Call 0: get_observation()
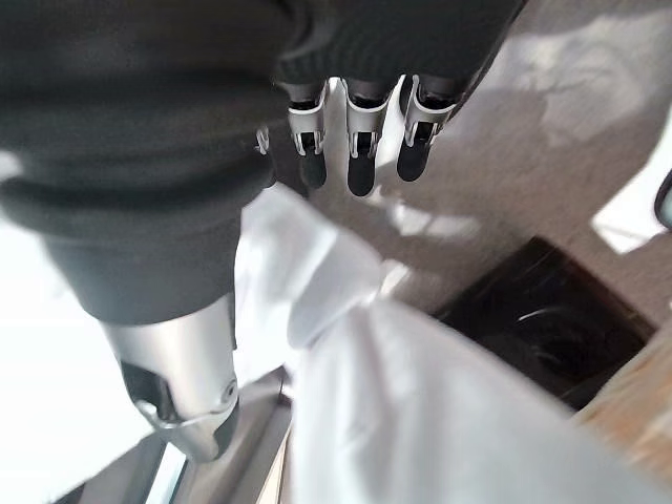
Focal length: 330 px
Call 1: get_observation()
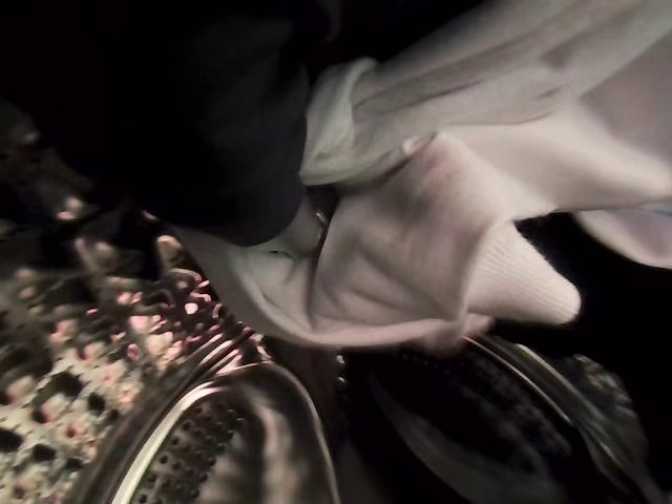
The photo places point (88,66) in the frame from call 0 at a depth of 39mm.
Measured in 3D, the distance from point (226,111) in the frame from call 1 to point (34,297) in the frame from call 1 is 175mm.
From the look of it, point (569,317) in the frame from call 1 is 77mm from the camera.
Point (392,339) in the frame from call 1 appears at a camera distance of 105mm.
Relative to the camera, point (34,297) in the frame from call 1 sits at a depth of 170mm.
